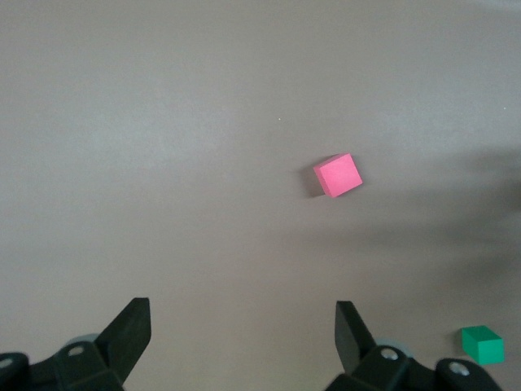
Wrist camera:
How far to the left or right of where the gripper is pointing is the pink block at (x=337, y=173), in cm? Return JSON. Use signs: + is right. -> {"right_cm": 14.0}
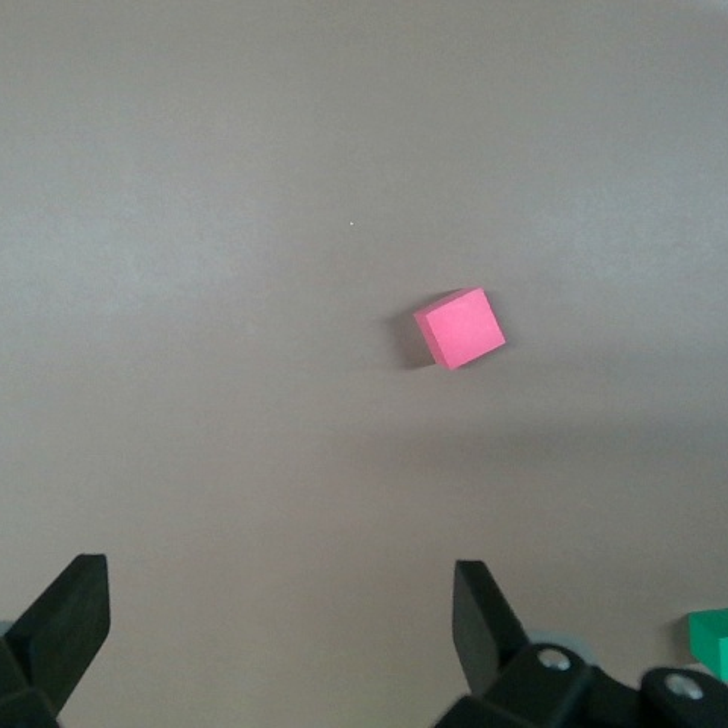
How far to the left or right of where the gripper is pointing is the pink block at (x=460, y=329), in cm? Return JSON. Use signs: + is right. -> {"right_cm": 14.3}
